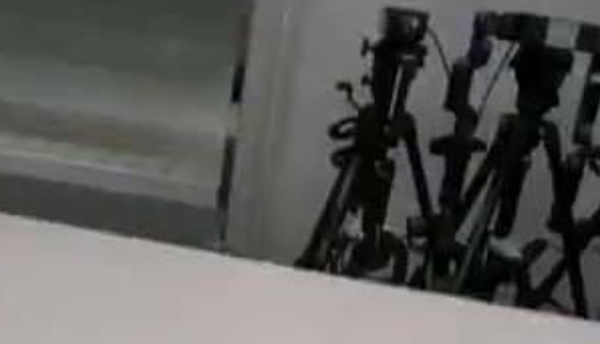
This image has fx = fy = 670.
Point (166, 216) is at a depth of 1.5 m.
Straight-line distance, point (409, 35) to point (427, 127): 0.5 m.
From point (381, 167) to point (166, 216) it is 0.6 m.
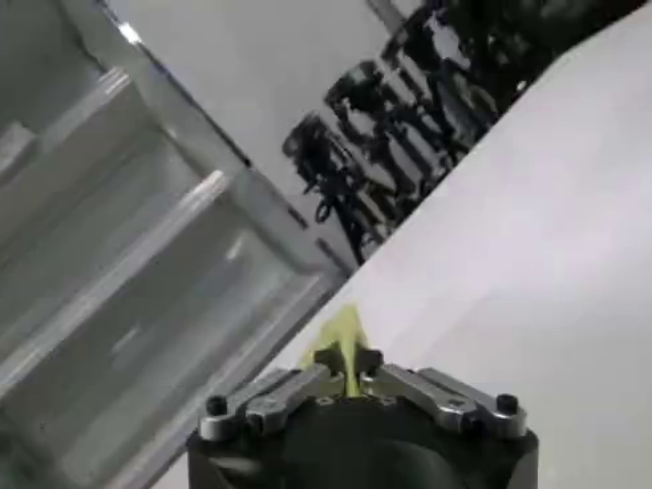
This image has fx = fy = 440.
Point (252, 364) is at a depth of 1.0 m.
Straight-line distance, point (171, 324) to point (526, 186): 1.2 m.
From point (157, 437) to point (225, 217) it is 0.7 m.
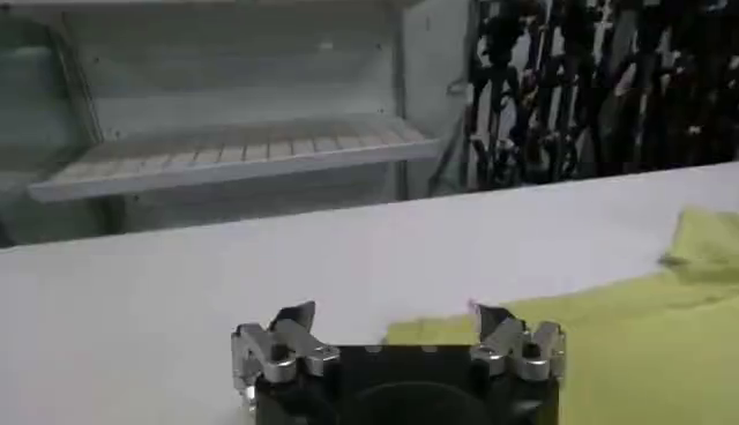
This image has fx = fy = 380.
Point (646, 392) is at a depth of 0.2 m.
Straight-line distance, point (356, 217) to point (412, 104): 0.9 m.
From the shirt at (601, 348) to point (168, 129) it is 1.2 m.
